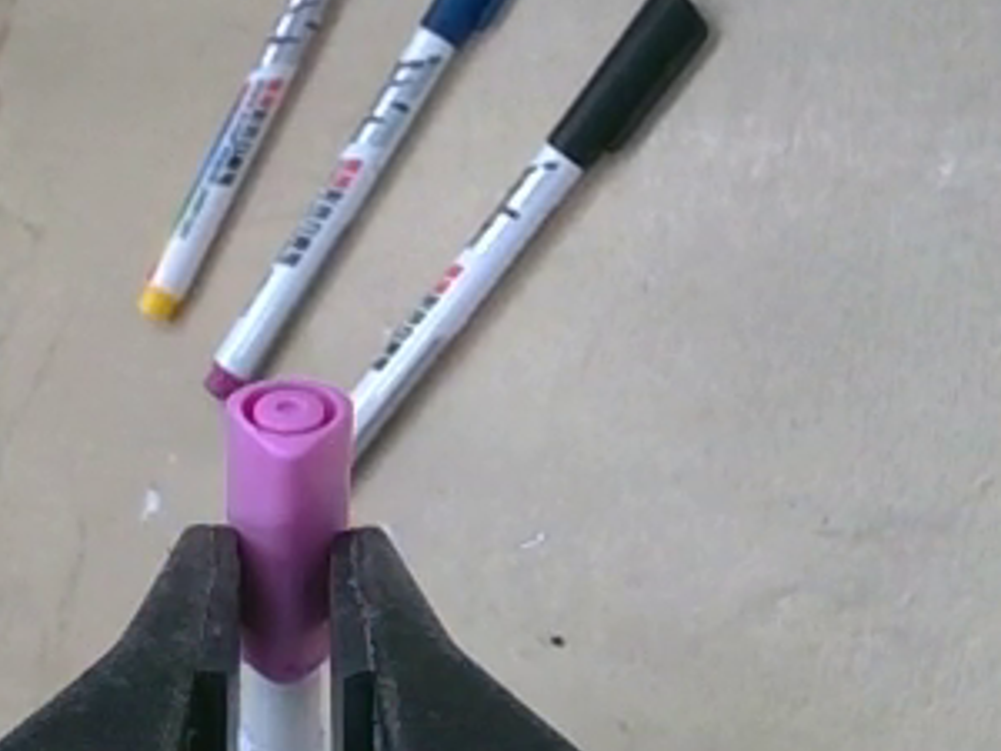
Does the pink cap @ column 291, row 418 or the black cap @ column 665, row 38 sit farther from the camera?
The black cap
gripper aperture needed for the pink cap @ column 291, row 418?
About 0.4 in
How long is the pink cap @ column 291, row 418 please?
About 1.1 in
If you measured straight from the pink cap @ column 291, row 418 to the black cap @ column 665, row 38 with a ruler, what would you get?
About 7.6 in
